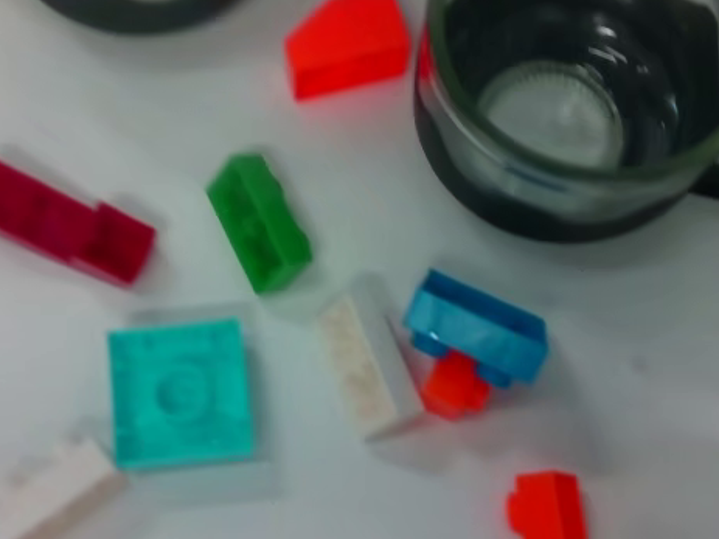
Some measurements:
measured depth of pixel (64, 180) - 250 millimeters
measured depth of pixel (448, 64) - 209 millimeters
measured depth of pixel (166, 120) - 257 millimeters
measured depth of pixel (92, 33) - 263 millimeters
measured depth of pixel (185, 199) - 250 millimeters
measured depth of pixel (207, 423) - 224 millimeters
